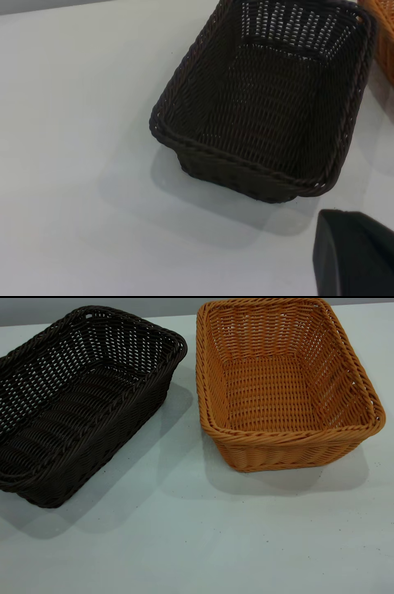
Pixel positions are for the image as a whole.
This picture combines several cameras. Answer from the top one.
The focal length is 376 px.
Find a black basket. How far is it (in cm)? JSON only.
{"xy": [270, 104], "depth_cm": 51.8}
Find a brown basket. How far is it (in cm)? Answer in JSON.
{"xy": [382, 31], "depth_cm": 51.7}
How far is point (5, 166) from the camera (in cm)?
48.8
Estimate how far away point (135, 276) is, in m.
0.411
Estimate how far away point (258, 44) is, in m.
0.586
